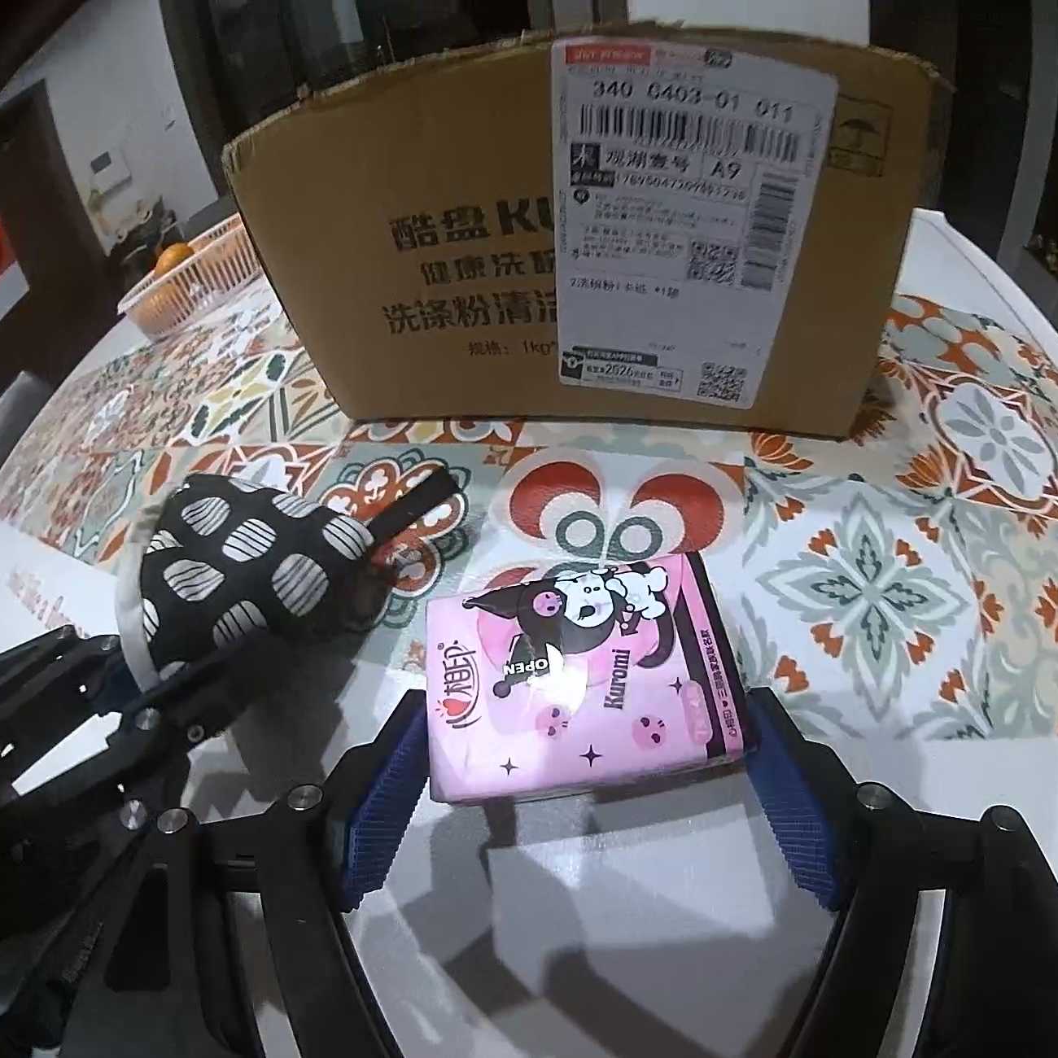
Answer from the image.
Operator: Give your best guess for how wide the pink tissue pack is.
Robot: 0.066 m
